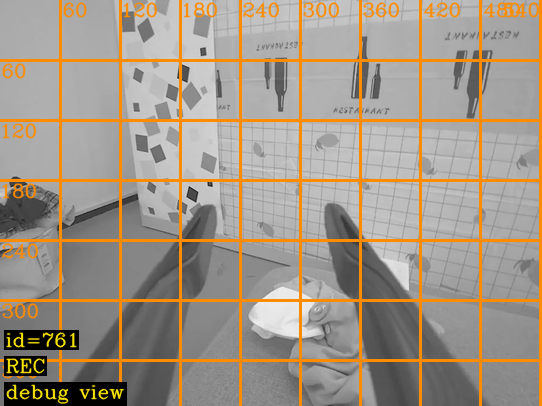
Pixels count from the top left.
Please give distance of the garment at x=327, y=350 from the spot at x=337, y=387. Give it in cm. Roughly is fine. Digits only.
4
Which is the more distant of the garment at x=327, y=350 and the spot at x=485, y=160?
spot at x=485, y=160
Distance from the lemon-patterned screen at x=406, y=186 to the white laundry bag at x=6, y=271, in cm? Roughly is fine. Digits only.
140
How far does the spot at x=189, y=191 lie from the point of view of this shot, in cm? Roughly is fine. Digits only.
130
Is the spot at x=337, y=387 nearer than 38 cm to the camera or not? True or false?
True.
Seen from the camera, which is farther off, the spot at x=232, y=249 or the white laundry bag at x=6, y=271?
spot at x=232, y=249
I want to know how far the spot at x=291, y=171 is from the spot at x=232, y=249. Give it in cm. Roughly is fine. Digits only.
52
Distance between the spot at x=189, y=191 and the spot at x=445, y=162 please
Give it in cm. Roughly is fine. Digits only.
102
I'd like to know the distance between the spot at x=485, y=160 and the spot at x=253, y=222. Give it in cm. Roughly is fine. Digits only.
84
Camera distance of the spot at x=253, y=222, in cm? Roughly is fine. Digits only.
121
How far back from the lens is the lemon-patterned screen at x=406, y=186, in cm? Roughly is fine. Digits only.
92
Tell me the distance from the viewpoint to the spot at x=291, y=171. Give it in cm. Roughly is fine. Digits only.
106
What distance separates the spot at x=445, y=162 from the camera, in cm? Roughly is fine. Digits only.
85
